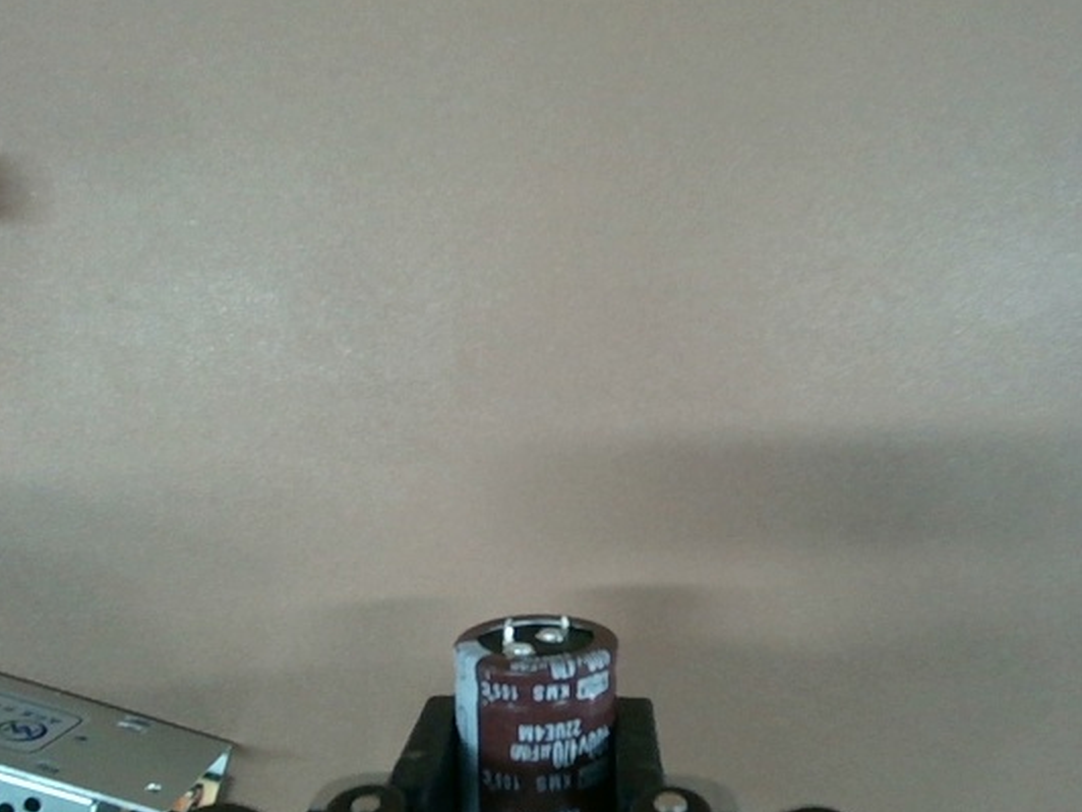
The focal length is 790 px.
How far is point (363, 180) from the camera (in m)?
0.206
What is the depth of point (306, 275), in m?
0.208
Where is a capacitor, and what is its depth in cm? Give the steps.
Position in the image: (535, 676)
Edges: (462, 764), (611, 764)
Span in pixels = 611 - 462 = 149 px
True span ≈ 2.6 cm
Depth = focal length × true span / span in pixels = 790 × 2.6 / 149 = 13.8 cm
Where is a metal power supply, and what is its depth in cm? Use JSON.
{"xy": [47, 780], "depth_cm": 17.9}
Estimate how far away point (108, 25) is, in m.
0.201
